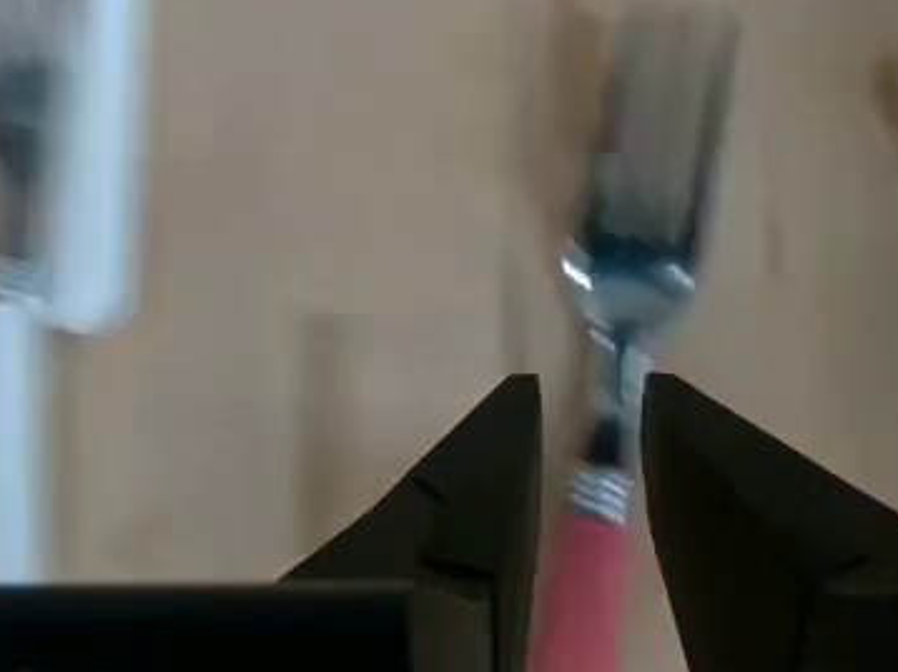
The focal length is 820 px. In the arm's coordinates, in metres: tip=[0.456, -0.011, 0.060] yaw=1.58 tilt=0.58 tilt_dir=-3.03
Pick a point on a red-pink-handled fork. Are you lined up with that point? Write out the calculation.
Red-pink-handled fork: pixel (598, 309)
Where the gripper would land: (602, 427)
Gap right in the picture ≈ -0.001 m
Gap up in the picture ≈ 0.024 m
Picture right, in the arm's axes = (cos(yaw), sin(yaw)) = (cos(1.58), sin(1.58)) = (-0.009, 1.000)
Picture up, in the arm's axes = (-sin(yaw), cos(yaw)) = (-1.000, -0.009)
Move = gap right × picture right + gap up × picture up = -0.001 × (-0.009, 1.000) + 0.024 × (-1.000, -0.009) = (-0.024, -0.001) m
New position = tip + move = (0.456, -0.011) + (-0.024, -0.001) = (0.432, -0.012) m
Distance to move = √((-0.024)² + (-0.001)²) = 0.024 m
Lined up (within 0.02 m)? 0.024 ≥ 0.02, so no
